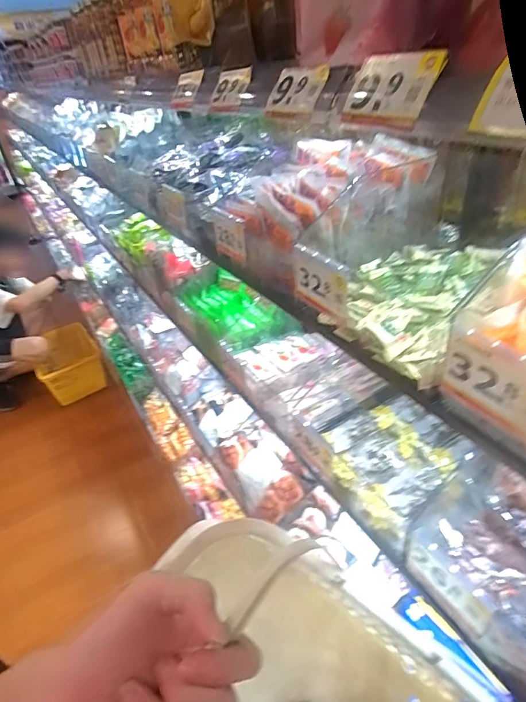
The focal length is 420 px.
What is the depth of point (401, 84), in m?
0.372
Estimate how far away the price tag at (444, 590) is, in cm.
42.6
